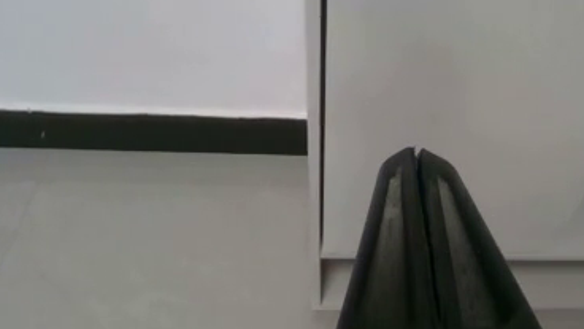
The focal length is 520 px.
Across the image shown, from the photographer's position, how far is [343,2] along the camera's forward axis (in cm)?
25.8

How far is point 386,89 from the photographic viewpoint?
29.6 cm

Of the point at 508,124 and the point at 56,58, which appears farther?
the point at 56,58

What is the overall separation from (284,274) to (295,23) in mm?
253

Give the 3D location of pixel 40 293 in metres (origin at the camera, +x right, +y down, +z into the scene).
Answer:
(-0.243, 0.127, 0.547)

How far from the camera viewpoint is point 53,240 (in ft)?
1.904

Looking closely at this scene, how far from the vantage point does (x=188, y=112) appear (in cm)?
60.5

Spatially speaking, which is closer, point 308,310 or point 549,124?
point 549,124

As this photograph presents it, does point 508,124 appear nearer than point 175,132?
Yes

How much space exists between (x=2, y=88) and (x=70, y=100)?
67mm

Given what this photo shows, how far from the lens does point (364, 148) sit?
13.06 inches

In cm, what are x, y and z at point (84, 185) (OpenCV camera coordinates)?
(-22.6, 2.4, 62.0)

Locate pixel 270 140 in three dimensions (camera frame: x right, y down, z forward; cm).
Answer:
(-2.2, -2.7, 61.6)

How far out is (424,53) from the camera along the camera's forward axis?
27.6 centimetres

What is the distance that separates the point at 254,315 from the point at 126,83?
279 mm

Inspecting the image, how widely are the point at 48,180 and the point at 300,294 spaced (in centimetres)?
31.4

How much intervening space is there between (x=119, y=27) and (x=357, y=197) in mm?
313

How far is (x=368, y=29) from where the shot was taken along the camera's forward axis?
0.268 m

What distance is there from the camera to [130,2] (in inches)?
20.50

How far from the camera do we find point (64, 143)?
638mm

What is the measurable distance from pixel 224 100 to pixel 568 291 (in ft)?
1.395
